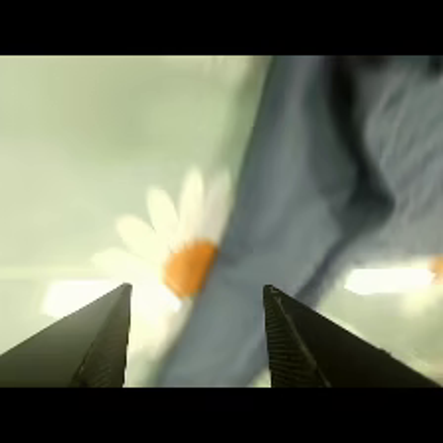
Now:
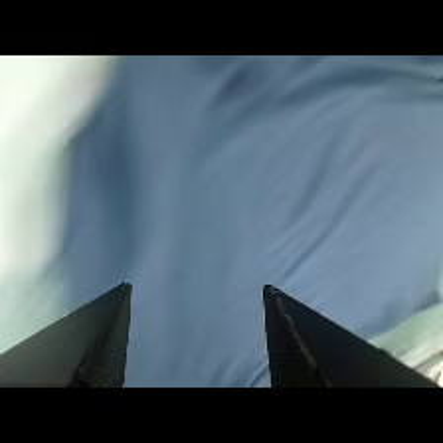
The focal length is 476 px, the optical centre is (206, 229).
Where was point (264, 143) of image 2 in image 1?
out of view
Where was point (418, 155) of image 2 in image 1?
out of view
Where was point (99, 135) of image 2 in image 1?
out of view
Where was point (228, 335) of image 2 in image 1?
[318, 219]
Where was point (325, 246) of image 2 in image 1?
[436, 150]
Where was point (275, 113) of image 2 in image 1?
out of view
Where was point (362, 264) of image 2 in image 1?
out of view
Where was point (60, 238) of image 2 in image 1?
out of view
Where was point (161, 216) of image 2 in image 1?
out of view
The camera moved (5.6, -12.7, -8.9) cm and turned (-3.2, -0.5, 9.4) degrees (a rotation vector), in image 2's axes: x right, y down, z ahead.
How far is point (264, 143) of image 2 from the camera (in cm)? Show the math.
Match in image 1: out of view, so can't triangulate
Depth by eye: about 34.9 cm
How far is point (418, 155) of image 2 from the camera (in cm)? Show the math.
Match in image 1: out of view, so can't triangulate
Depth by eye: about 50.4 cm
